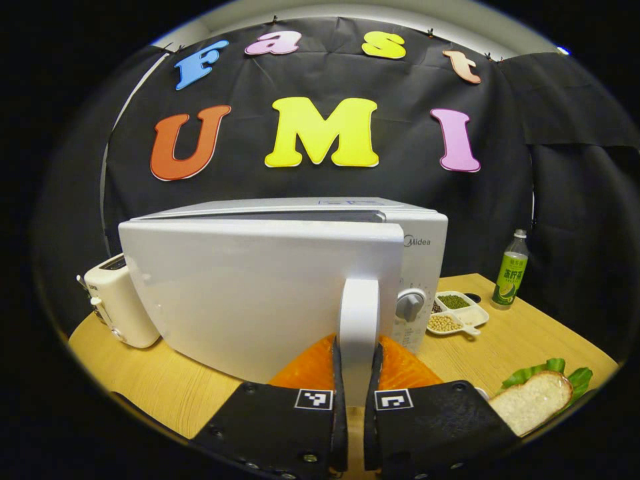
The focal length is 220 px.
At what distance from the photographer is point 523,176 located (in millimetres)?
528

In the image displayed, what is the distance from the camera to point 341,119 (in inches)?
22.75

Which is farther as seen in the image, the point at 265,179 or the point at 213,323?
the point at 265,179

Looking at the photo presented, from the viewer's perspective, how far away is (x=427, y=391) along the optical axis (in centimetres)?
5.5

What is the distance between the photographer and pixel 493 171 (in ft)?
1.802

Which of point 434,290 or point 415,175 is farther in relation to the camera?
point 415,175

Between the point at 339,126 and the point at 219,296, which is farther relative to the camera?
the point at 339,126

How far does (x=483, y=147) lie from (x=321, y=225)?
2.621ft

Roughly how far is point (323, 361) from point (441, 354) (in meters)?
0.282

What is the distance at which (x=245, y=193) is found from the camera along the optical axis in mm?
601

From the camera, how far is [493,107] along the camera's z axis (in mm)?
485

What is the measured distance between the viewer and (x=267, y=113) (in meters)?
0.558

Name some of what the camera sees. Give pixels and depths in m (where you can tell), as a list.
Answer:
- white microwave [268, 281]: 0.138 m
- cream toaster [118, 307]
- wooden table [521, 339]: 0.214 m
- green bottle [509, 278]: 0.306 m

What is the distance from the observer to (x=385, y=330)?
13.7cm

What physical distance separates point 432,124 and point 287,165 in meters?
0.510

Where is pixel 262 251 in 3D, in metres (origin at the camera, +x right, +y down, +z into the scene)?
(-0.037, 0.008, 0.133)

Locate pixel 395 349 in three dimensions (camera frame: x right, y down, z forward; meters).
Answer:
(0.040, 0.072, 0.101)

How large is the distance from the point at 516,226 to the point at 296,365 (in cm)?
92.8
